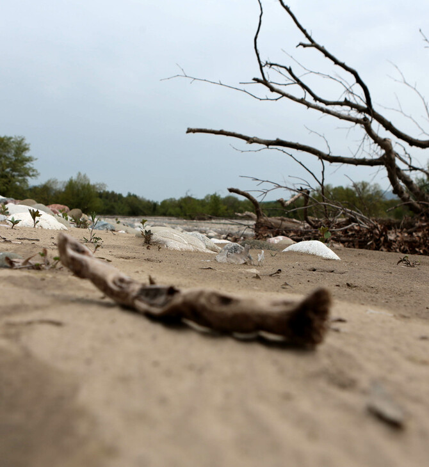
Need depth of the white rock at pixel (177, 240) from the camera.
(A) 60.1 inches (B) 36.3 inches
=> A
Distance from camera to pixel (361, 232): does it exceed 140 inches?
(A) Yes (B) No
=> B
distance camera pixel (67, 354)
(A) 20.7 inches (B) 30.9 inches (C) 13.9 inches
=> B
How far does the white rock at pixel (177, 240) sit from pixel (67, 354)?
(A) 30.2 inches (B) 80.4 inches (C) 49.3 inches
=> A
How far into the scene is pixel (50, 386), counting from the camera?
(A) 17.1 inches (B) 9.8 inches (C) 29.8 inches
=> C
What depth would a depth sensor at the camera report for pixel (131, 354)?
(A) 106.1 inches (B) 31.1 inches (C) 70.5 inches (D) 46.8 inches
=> B
